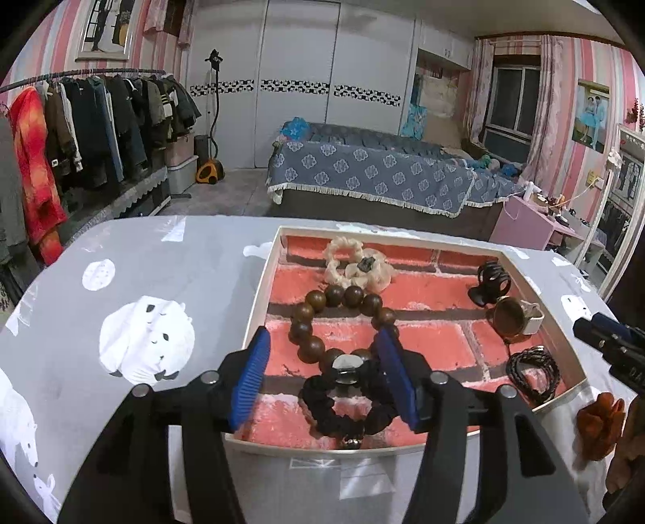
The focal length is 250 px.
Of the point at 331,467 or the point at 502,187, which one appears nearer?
the point at 331,467

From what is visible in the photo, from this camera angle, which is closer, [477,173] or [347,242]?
[347,242]

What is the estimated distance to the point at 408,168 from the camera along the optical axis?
4.443ft

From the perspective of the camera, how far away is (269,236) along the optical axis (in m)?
0.338

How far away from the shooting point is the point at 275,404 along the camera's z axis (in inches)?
6.11

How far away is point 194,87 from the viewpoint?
2.365 metres

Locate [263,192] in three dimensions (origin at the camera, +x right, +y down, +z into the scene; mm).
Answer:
(-644, -779, 2529)

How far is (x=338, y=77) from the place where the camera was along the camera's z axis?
2.552 m

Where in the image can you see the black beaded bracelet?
(349, 405)

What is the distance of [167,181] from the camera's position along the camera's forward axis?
2016 mm

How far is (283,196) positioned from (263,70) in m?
2.406

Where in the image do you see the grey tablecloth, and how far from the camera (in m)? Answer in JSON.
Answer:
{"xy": [121, 282], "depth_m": 0.221}

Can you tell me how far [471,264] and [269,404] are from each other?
12.89 inches

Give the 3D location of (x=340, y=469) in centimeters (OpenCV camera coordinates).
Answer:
(1.1, 13.3, 12.0)

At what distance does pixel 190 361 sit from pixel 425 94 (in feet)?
12.947

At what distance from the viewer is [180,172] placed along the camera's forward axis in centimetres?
225.0

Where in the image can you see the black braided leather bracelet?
[534,373]

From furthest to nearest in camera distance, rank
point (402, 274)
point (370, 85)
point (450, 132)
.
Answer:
point (450, 132)
point (370, 85)
point (402, 274)

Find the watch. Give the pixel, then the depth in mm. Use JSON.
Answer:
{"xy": [514, 321], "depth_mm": 204}

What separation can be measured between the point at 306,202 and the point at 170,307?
4.220 feet

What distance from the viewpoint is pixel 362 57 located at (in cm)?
237.8

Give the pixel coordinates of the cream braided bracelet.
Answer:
(355, 266)

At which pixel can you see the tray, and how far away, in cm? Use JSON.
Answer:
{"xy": [258, 306], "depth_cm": 19.8}
